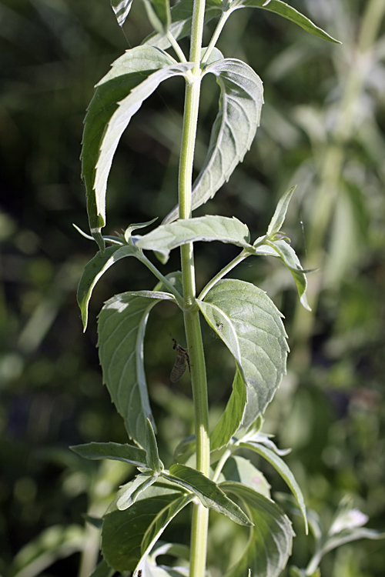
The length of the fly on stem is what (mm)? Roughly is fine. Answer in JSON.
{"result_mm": 12}
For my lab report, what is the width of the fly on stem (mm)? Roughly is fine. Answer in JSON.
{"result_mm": 4}
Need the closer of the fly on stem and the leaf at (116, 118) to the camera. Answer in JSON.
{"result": "leaf"}
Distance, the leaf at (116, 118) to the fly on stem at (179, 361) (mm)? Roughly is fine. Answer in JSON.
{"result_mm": 67}
